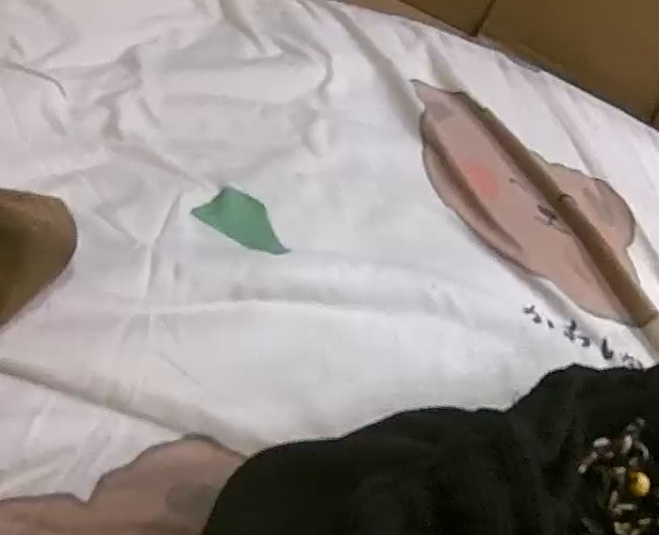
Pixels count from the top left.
Operator: What's the camera depth reading for the point at (112, 3)?
Robot: 440 mm
Operator: At which pixel can you see the white bear-print sheet, and how far away, in mm?
Robot: (172, 139), 407 mm
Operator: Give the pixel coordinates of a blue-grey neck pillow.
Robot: No blue-grey neck pillow in view
